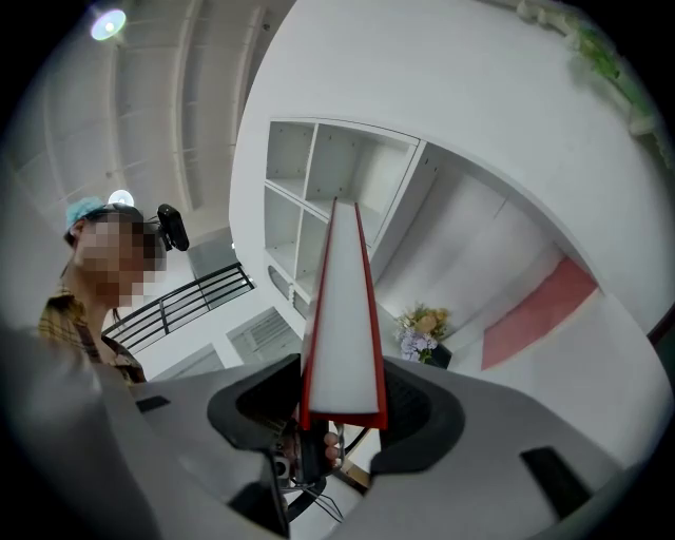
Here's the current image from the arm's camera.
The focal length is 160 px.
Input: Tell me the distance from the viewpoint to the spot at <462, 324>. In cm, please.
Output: 35.0 cm.
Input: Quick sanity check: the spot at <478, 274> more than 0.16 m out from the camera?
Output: Yes
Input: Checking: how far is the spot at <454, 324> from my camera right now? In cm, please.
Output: I'd estimate 37.0 cm.
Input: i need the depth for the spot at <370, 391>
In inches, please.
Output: I'd say 2.9 in.
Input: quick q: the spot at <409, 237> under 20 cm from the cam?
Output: No
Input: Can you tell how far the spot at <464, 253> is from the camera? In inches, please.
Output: The spot at <464, 253> sits about 11.1 in away.
